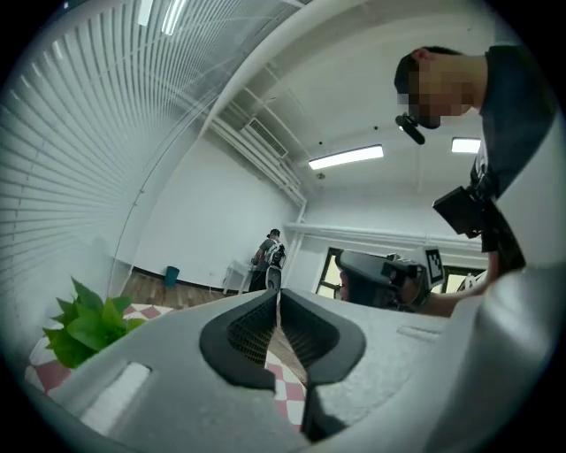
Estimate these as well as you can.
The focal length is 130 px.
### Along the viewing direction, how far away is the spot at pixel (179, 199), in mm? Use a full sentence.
Seen from the camera, the spot at pixel (179, 199) lies at a depth of 1826 millimetres.

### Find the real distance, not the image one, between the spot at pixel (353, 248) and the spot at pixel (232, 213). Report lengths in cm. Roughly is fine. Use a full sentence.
distance from the spot at pixel (353, 248) to the spot at pixel (232, 213) is roughly 271 centimetres

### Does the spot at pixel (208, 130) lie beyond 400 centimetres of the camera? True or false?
False

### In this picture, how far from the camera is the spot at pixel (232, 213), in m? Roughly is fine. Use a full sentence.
Looking through the camera, the spot at pixel (232, 213) is about 2.57 metres away.

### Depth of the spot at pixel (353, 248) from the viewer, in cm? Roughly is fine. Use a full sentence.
The spot at pixel (353, 248) lies at roughly 277 centimetres from the camera.

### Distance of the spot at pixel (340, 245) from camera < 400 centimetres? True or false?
True

